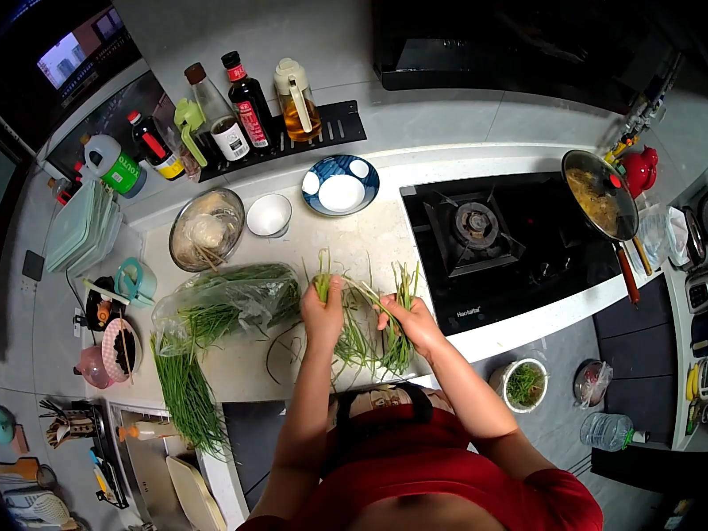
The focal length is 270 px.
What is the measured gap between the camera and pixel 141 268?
65.9 cm

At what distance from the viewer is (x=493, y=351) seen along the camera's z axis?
607mm

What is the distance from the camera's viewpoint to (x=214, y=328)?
23.26 inches

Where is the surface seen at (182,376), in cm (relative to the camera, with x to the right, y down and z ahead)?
(-44.9, 29.3, 57.0)

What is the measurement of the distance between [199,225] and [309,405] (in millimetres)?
615

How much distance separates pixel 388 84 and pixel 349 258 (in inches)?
17.17

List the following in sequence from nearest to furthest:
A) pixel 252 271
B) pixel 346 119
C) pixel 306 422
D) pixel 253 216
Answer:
pixel 306 422 → pixel 346 119 → pixel 252 271 → pixel 253 216

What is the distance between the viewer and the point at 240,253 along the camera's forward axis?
735 mm

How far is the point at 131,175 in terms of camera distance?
0.605 m

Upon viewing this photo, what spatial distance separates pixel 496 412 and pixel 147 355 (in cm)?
93.2

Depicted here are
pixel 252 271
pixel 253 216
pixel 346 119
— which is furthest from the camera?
pixel 253 216

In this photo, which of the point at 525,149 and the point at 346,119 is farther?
the point at 525,149

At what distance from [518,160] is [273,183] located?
31.97 inches

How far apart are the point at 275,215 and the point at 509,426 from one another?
0.722 m

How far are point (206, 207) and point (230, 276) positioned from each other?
345 millimetres

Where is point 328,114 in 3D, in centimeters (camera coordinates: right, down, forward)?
(-6.0, -36.0, 57.5)

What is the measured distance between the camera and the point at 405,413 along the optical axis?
1.405 ft

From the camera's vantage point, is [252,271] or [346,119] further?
[252,271]

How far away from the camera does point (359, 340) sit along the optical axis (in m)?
0.633

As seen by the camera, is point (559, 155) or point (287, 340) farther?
point (559, 155)

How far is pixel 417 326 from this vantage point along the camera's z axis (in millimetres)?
390

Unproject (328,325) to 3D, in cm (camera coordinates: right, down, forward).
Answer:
(-3.6, 8.6, 38.6)

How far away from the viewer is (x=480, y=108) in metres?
0.603
